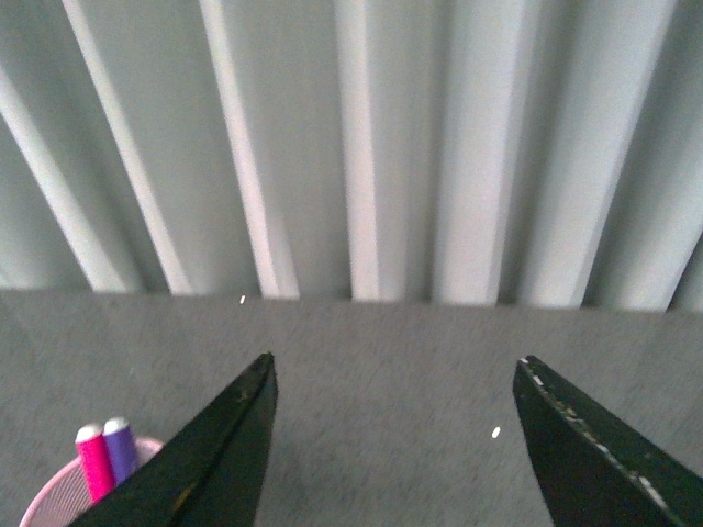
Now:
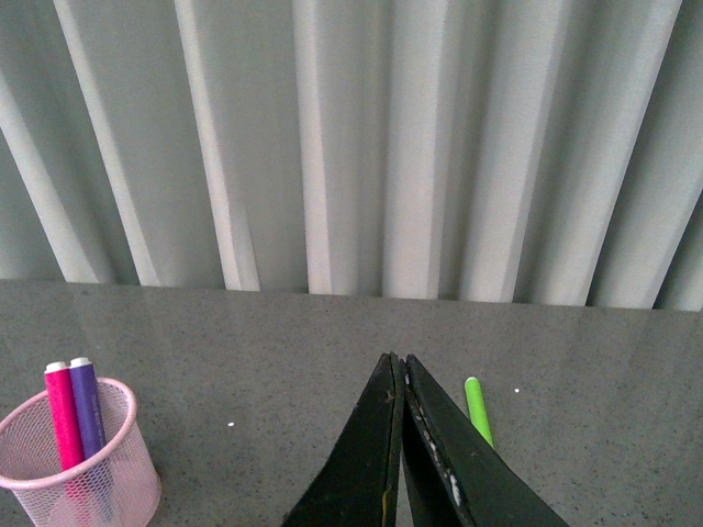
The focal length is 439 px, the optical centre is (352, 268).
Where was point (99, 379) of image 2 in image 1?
[137, 441]
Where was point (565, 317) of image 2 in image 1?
[646, 325]
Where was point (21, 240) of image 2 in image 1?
[44, 247]
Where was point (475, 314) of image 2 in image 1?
[541, 324]
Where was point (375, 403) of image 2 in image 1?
on the gripper
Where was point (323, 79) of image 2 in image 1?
[374, 64]
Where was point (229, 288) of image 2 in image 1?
[265, 295]
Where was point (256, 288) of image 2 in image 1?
[295, 295]
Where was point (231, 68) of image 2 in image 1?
[265, 54]
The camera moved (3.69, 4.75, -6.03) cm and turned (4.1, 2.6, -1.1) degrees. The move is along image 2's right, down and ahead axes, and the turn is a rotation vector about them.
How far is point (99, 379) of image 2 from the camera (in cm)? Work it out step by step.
Match in image 1: (137, 441)
Lens distortion: small
Without the rotation = (137, 441) rotated by (-4.1, -2.6, 1.1) degrees = (101, 479)
Shift in y = 479 − 379 = 100 px
Pixels from centre = 479 − 268 = 211 px
Depth = (focal length × move down − pixels from centre × move ahead) ÷ shift = (439 × 4.75 − 211 × (-6.03)) ÷ 100 = (2085.25 − (-1272.33)) ÷ 100 = 3357.58 ÷ 100 = 33.6 cm
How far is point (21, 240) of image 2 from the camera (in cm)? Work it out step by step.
Match in image 1: (44, 247)
Lens distortion: small
Without the rotation = (44, 247) rotated by (-4.1, -2.6, 1.1) degrees = (14, 272)
Shift in y = 272 − 240 = 32 px
Pixels from centre = 272 − 268 = 4 px
Depth = (focal length × move down − pixels from centre × move ahead) ÷ shift = (439 × 4.75 − 4 × (-6.03)) ÷ 32 = (2085.25 − (-24.12)) ÷ 32 = 2109.37 ÷ 32 = 65.9 cm
